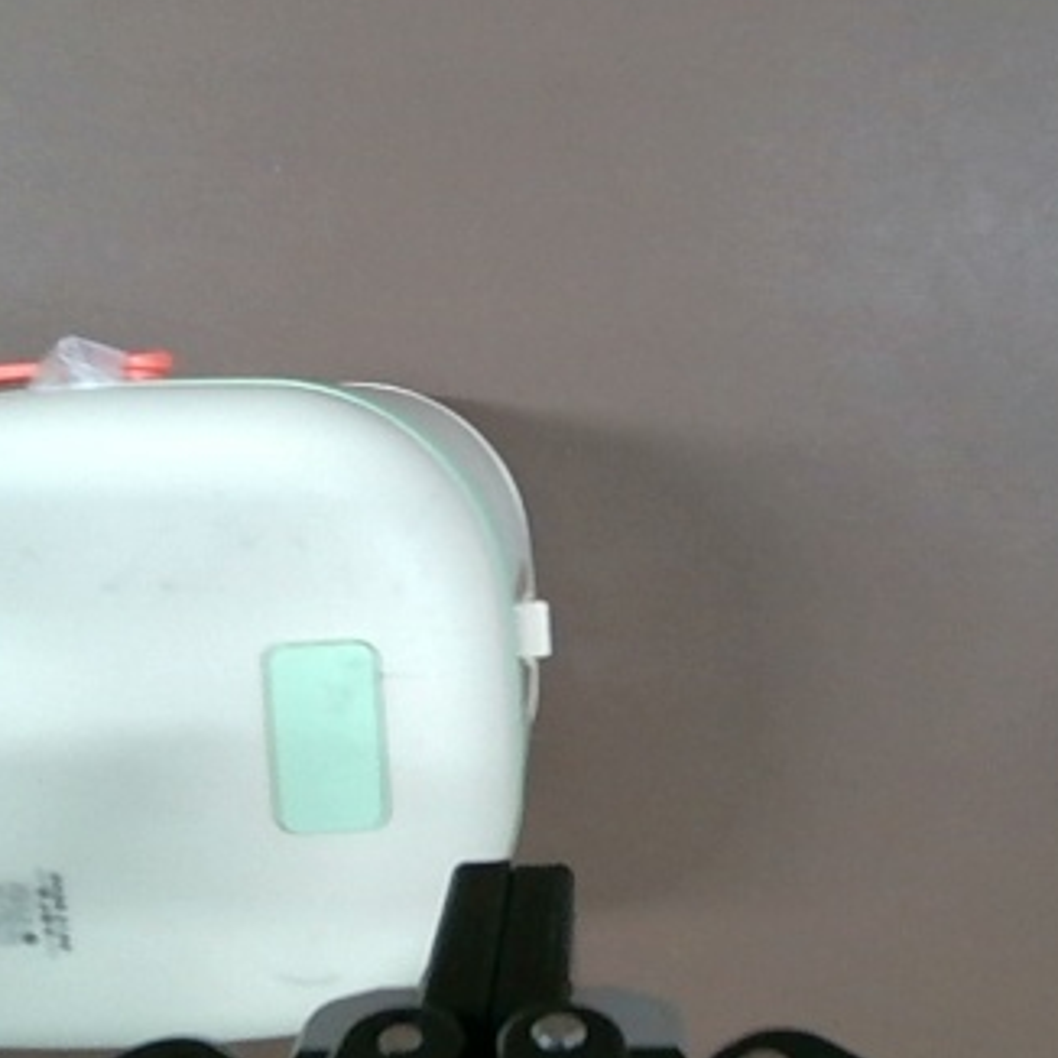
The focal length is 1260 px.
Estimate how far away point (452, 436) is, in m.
0.382
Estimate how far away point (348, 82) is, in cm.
45.1
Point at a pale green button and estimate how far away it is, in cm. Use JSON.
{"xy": [322, 709], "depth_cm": 28.5}
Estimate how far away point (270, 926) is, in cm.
29.3
